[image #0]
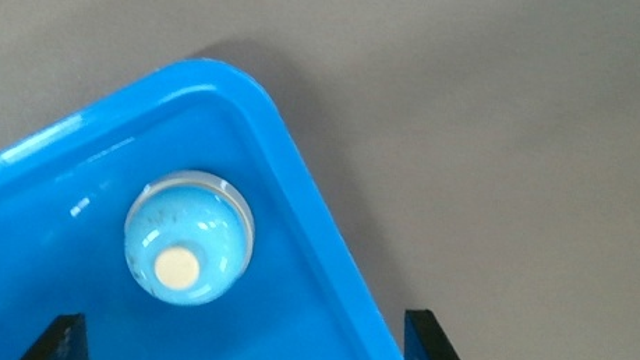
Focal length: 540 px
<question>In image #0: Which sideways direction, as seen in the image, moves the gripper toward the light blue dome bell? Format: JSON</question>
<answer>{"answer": "left"}</answer>
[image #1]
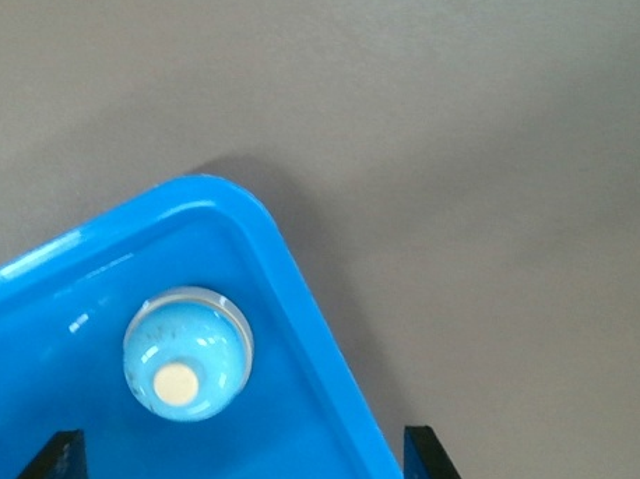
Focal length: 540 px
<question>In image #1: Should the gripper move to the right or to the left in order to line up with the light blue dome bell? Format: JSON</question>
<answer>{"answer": "left"}</answer>
